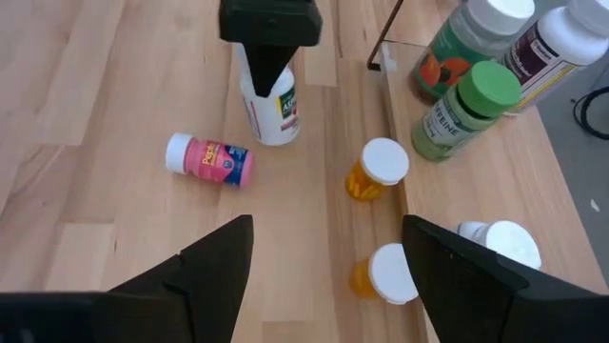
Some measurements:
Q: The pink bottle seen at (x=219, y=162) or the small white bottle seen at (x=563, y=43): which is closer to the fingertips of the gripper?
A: the pink bottle
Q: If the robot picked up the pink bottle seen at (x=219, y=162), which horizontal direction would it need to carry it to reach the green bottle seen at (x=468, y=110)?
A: right
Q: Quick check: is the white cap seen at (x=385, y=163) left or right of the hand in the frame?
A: right
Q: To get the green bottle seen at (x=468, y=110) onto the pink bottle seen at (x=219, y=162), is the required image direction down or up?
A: down
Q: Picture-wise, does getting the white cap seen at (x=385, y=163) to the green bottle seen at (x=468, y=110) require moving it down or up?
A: up
